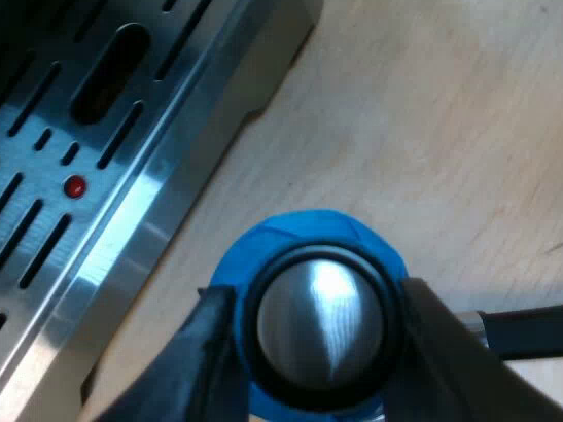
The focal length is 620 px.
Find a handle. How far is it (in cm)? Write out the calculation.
Position in the image: (547, 327)
Opposite edges: (548, 308), (551, 356)
Size in the image = √((551 − 548)² + (356 − 308)²) = 48 px
True size ≈ 2.0 cm
Distance = focal length × true size / size in the image = 620 × 2.0 / 48 = 25.8 cm
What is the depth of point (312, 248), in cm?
9.2
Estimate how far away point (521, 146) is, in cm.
32.2
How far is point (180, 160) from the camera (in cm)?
28.6
